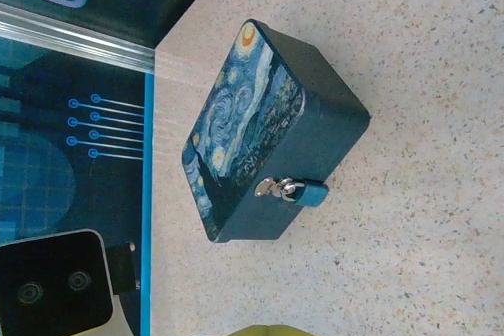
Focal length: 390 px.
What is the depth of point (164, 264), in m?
0.655
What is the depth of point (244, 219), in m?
0.356
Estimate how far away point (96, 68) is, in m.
0.776
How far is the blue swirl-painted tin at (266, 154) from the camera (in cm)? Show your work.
Physical span ≈ 20.2 cm
Edge pixels: (225, 242), (317, 49)
Apparent span = √((317 - 225)² + (242 - 49)²) = 214 px
Distance from the camera = focal length × physical span / apparent span = 390 × 20.2 / 214 = 36.8 cm
